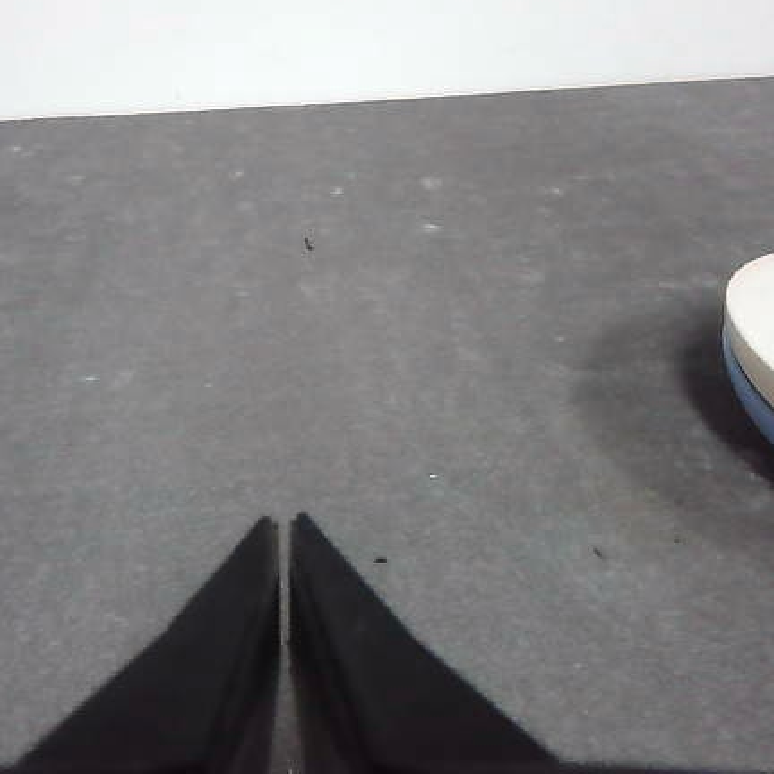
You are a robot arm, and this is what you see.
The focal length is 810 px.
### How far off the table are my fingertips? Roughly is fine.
~0.12 metres

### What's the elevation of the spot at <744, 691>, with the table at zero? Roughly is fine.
~0.00 metres

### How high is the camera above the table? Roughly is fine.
~0.21 metres

